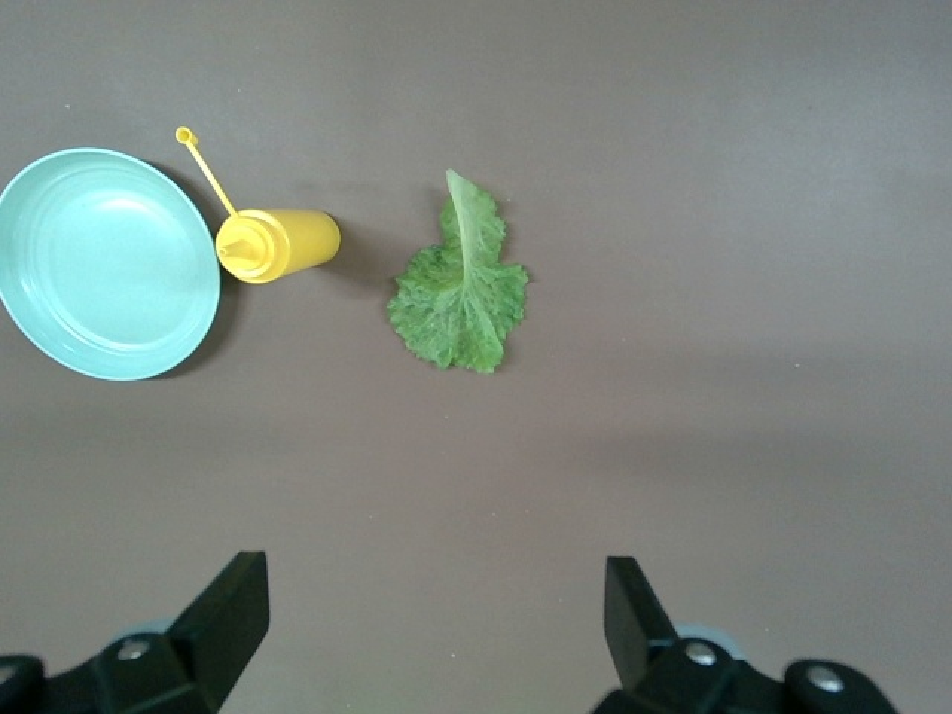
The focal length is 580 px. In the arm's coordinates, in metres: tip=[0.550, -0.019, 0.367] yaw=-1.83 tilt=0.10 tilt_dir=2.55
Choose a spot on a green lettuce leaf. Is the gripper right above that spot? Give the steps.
Green lettuce leaf: pixel (457, 304)
Spot straight below the gripper: (475, 344)
Gap right in the picture ≈ -0.015 m
Gap up in the picture ≈ 0.037 m
Picture right, in the arm's axes = (cos(yaw), sin(yaw)) = (cos(-1.83), sin(-1.83)) = (-0.256, -0.967)
Picture up, in the arm's axes = (-sin(yaw), cos(yaw)) = (0.967, -0.256)
Move = gap right × picture right + gap up × picture up = -0.015 × (-0.256, -0.967) + 0.037 × (0.967, -0.256) = (0.040, 0.005) m
Target = tip + move = (0.550, -0.019) + (0.040, 0.005) = (0.590, -0.014) m
Distance to move = √(0.040² + 0.005²) = 0.040 m
Lined up (within 0.02 m)? 0.040 ≥ 0.02, so no
